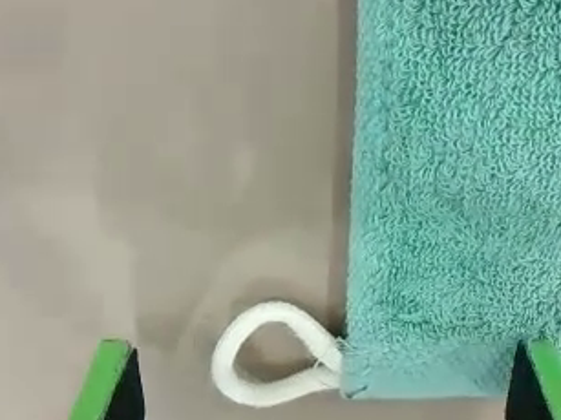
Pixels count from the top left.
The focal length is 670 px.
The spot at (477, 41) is 0 centimetres above the work surface.
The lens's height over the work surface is 12 centimetres.
